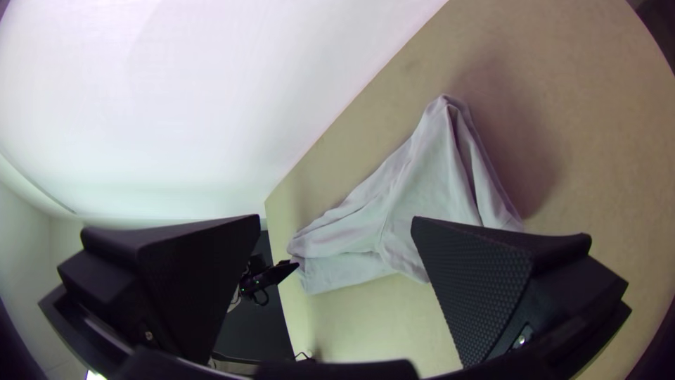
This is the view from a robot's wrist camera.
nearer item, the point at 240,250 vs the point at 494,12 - the point at 240,250
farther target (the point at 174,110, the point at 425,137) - the point at 174,110
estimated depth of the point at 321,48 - 361 millimeters
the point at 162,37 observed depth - 257 millimeters
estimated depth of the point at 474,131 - 239 millimeters
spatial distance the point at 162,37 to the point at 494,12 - 452 millimeters
